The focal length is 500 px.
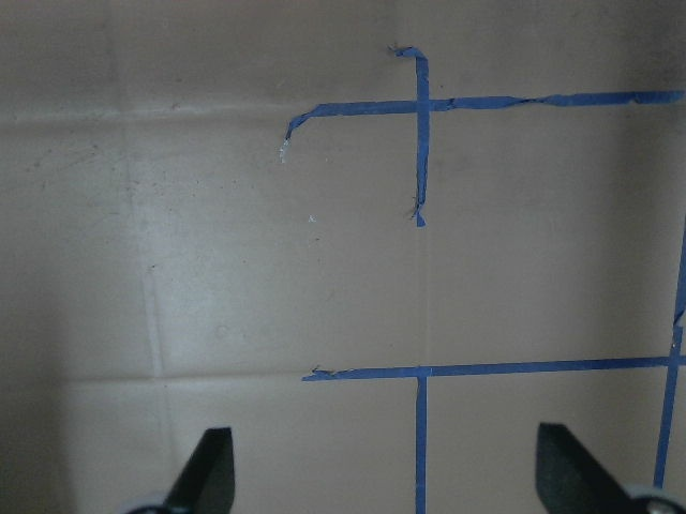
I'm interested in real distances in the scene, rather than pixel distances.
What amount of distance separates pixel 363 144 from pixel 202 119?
137 mm

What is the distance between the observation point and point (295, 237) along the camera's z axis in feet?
1.451

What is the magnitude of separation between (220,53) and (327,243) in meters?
0.181

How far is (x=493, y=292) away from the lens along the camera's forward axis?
1.499 feet

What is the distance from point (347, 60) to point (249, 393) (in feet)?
1.030

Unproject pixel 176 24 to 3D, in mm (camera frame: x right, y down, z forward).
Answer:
(-136, -188, 401)

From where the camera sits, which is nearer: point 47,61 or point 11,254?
point 47,61

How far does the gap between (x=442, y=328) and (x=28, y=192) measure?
38.6 centimetres

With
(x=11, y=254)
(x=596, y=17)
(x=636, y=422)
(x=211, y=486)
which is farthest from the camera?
(x=636, y=422)

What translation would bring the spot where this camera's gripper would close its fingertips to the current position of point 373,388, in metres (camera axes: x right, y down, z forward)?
(0.015, 0.068, 0.316)

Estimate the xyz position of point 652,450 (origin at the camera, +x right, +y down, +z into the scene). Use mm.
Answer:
(307, 194, 496)

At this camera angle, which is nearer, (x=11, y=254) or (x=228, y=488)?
(x=228, y=488)

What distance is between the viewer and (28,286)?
449mm

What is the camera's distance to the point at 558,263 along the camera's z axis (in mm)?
451

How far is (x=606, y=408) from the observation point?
48.5 centimetres

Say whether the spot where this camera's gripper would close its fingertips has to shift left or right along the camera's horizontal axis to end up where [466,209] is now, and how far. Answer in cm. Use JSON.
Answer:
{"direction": "right", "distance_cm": 9.5}

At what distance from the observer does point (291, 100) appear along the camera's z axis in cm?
41.6

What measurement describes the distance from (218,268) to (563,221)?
0.311m

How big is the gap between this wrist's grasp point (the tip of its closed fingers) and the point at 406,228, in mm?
297

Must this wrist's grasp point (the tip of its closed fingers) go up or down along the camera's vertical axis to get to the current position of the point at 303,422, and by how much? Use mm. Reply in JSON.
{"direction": "down", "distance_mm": 103}

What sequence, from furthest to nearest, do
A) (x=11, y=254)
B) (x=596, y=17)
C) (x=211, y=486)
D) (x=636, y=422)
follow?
(x=636, y=422) > (x=11, y=254) > (x=596, y=17) > (x=211, y=486)

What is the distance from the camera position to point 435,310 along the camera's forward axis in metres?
0.460

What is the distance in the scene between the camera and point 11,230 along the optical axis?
43.7 cm

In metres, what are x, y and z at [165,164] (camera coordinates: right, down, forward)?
(-0.154, -0.079, 0.426)

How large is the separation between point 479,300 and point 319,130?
21.0 cm

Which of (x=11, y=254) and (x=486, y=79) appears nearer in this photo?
(x=486, y=79)

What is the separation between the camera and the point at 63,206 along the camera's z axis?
433 millimetres
